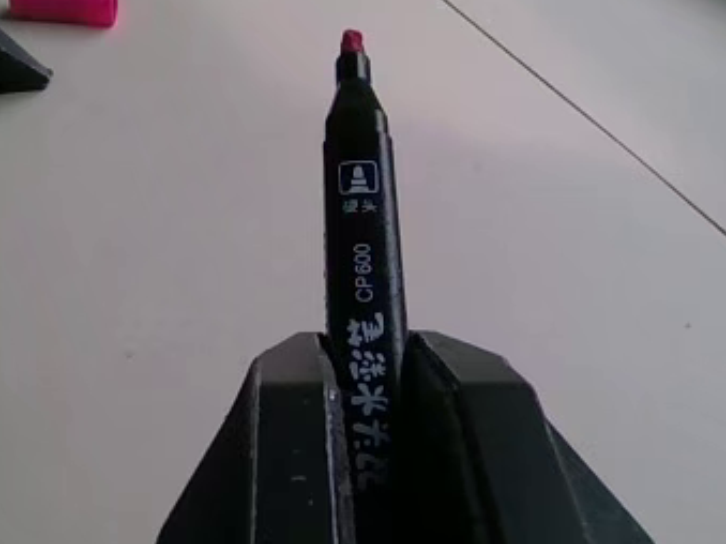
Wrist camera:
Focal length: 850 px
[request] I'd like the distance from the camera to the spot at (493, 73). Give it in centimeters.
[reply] 29.7
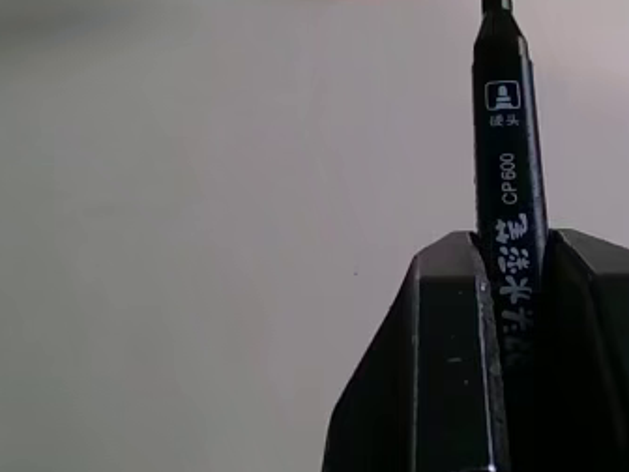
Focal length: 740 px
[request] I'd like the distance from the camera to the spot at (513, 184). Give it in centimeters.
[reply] 9.1
